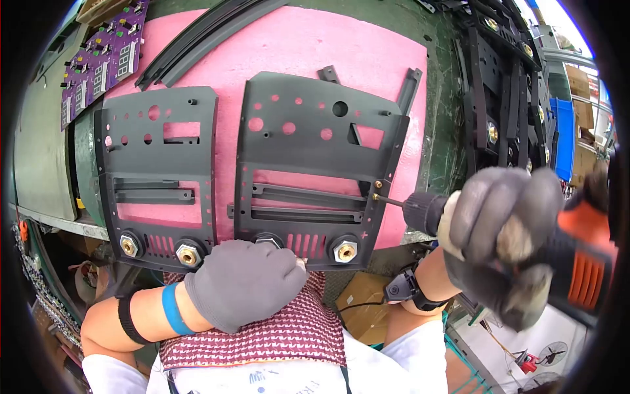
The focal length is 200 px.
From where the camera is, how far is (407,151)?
0.714ft

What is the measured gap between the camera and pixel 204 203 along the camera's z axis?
0.574 feet

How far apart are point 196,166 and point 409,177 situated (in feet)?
0.779

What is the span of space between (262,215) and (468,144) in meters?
0.280

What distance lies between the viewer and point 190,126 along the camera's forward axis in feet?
0.522

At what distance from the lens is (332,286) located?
1258 mm

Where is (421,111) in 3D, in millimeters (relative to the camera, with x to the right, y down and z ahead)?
(129, -104, 205)

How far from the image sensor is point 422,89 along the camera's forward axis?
7.73 inches

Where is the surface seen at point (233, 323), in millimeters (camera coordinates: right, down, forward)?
(-69, 108, 135)

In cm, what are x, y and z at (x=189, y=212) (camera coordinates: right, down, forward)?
(-13.5, 1.7, 18.5)

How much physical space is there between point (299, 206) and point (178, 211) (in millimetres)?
136

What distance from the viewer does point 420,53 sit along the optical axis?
17.9cm

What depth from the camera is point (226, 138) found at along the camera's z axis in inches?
6.77

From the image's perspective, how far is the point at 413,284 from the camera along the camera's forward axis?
0.214m

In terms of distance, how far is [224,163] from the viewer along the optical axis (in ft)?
0.585
